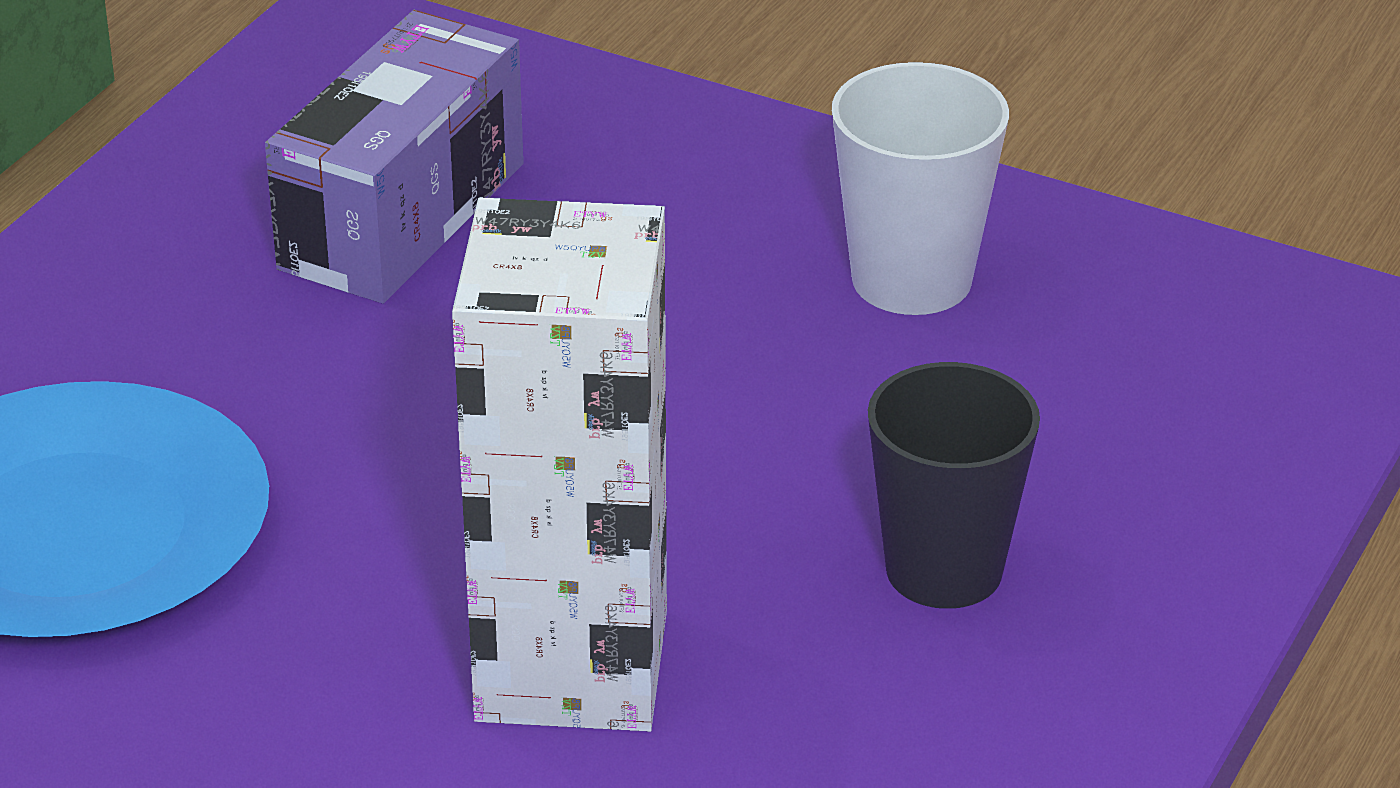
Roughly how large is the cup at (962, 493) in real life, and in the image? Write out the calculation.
Physical size ≈ 10.1 cm
Opposite edges: (947, 362), (975, 603)
Apparent size = √((975 − 947)² + (603 − 362)²) = 243 px
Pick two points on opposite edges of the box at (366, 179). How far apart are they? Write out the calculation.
Physical size ≈ 15.8 cm
Opposite edges: (277, 269), (510, 37)
Apparent size = √((510 − 277)² + (269 − 37)²) = 329 px
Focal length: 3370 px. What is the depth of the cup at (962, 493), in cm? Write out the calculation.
Distance = focal length × physical size / apparent size = 3370 × 10.1 / 243 = 140.1 cm
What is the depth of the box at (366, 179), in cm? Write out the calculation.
Distance = focal length × physical size / apparent size = 3370 × 15.8 / 329 = 161.8 cm
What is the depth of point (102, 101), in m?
2.93
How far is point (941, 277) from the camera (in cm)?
155.1
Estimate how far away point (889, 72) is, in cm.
155.8
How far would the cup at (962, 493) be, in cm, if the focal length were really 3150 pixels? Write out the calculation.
Distance = focal length × physical size / apparent size = 3150 × 10.1 / 243 = 130.9 cm
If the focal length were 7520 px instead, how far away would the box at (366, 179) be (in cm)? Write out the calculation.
Distance = focal length × physical size / apparent size = 7520 × 15.8 / 329 = 361.1 cm
